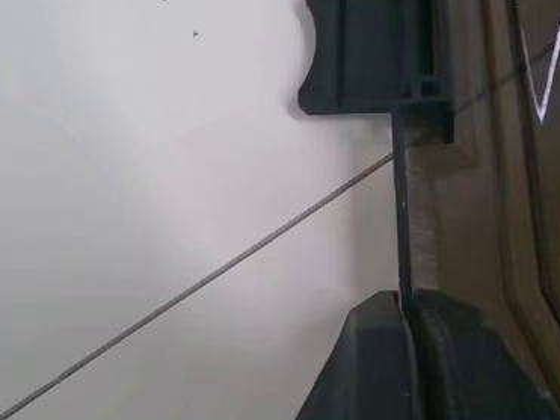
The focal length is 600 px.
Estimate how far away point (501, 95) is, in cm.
12.2
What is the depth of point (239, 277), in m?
0.123
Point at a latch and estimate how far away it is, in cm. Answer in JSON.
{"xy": [373, 47], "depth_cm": 12.7}
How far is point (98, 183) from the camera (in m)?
0.134
